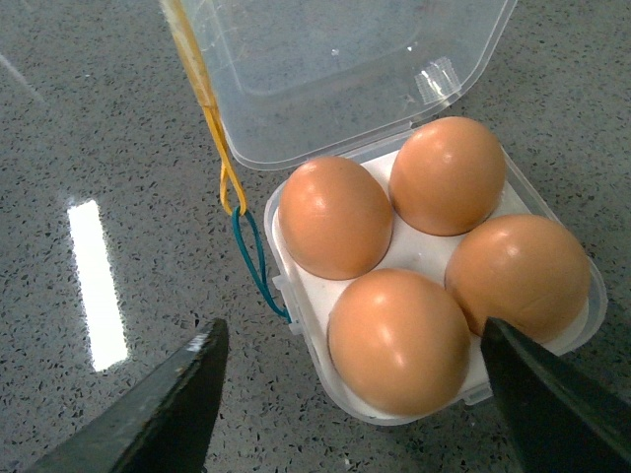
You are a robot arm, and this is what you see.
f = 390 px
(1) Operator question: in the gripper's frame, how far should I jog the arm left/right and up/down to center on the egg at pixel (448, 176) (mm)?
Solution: 38 mm to the right; 21 mm up.
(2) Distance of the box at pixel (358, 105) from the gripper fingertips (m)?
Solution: 0.12 m.
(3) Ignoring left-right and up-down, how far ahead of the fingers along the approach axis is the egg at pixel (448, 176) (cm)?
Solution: 5 cm.
